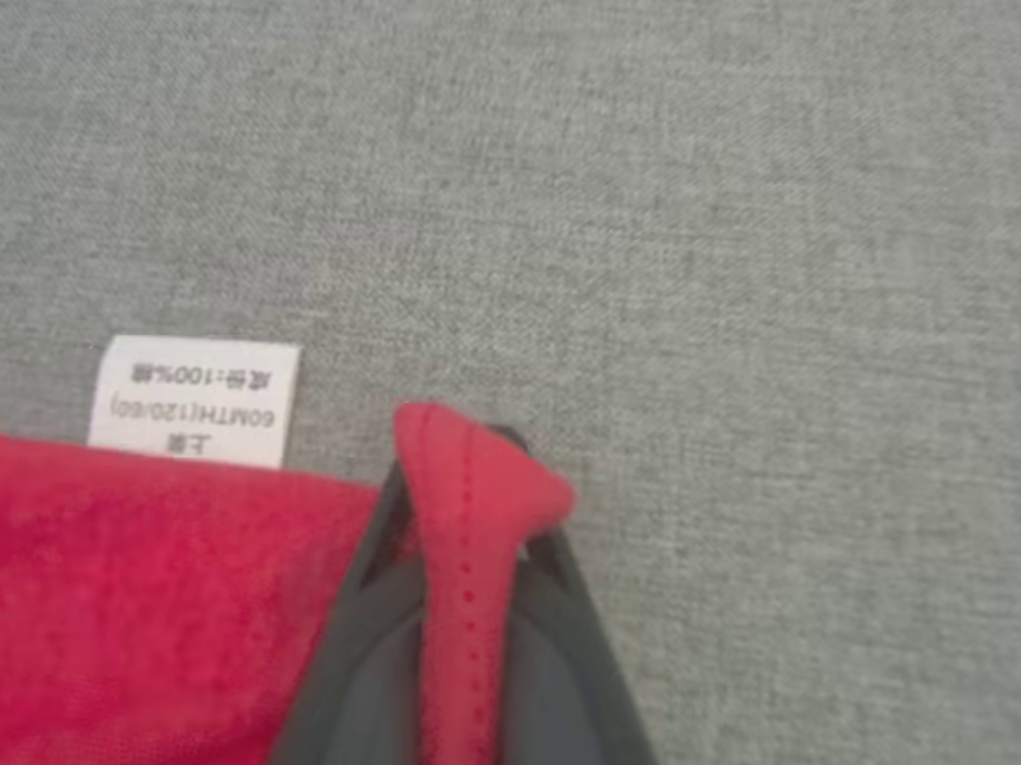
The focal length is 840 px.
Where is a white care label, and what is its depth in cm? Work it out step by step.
Position in the image: (198, 398)
Opposite edges: (96, 382), (291, 408)
Size in the image = sqrt((291 - 96)^2 + (408 - 382)^2) = 197 px
Actual size ≈ 2.6 cm
Distance from the camera = focal length * actual size / size in the image = 840 * 2.6 / 197 = 11.1 cm
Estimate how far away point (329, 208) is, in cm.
12.1
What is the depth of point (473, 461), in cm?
9.0
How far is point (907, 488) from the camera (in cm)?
10.3
